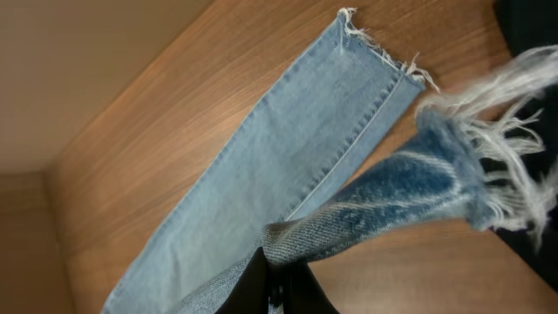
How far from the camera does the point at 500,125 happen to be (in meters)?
0.237

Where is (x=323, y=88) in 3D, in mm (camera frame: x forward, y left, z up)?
(328, -54, 78)

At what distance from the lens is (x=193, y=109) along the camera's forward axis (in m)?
0.454

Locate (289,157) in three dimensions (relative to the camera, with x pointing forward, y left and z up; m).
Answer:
(0.363, -0.016, -0.002)

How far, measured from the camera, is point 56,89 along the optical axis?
1.572 feet

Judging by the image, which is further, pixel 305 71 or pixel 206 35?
pixel 206 35

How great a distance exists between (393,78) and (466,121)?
3.07 inches

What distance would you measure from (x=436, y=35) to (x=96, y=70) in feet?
1.621

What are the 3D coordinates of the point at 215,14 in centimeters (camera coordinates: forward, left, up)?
(41.0, 8.8, 20.6)

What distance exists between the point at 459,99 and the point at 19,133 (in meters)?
0.779

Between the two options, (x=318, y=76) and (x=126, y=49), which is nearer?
(x=318, y=76)

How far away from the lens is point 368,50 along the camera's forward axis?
298 mm

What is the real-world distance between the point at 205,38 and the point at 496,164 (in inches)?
15.51

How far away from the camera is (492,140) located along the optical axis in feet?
0.780

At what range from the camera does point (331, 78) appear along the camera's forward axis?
12.67 inches

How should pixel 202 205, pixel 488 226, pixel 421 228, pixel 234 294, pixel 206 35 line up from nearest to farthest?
pixel 234 294 < pixel 488 226 < pixel 421 228 < pixel 206 35 < pixel 202 205

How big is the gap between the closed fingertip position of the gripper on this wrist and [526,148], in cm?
24.4

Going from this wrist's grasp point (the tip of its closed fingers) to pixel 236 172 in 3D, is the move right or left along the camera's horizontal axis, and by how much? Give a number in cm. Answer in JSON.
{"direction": "left", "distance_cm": 5.8}

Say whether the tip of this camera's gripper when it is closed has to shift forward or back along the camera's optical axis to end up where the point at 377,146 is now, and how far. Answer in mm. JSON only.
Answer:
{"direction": "forward", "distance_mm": 207}

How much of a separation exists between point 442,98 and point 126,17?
0.397 meters

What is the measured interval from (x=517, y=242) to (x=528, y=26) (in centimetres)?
17.9

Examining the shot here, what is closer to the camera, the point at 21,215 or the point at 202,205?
the point at 202,205

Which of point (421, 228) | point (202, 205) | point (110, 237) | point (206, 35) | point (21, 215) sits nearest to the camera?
point (421, 228)

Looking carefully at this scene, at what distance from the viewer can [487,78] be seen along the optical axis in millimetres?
244

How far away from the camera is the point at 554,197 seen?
22.2cm

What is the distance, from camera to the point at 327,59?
323 millimetres

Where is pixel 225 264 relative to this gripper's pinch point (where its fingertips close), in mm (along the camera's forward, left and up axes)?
(353, 81, -138)
